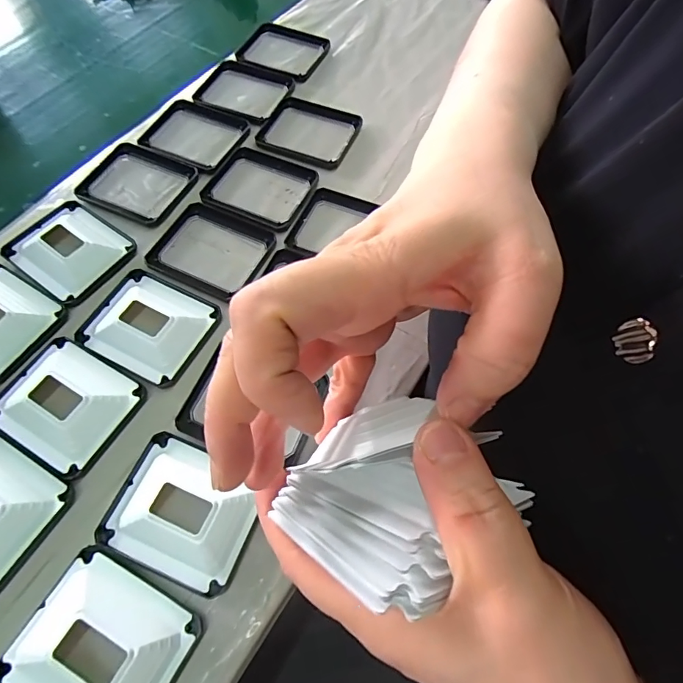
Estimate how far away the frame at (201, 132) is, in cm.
39.4
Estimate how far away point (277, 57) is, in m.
0.447
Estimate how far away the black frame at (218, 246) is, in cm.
33.8
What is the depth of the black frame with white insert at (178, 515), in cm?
25.1
